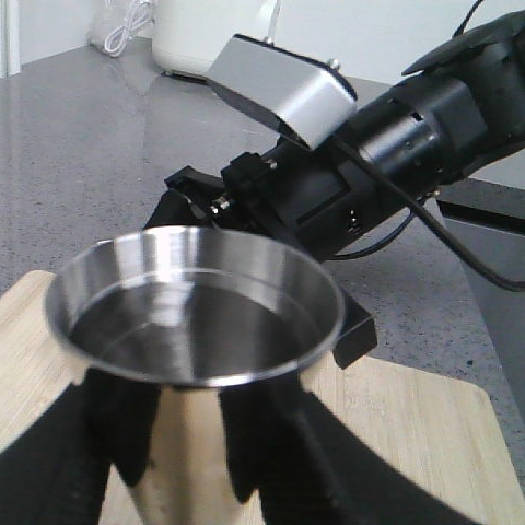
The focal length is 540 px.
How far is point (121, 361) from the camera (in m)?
0.101
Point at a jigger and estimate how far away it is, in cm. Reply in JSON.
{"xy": [174, 319], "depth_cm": 10.7}
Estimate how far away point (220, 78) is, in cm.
22.5
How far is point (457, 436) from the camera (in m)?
0.267
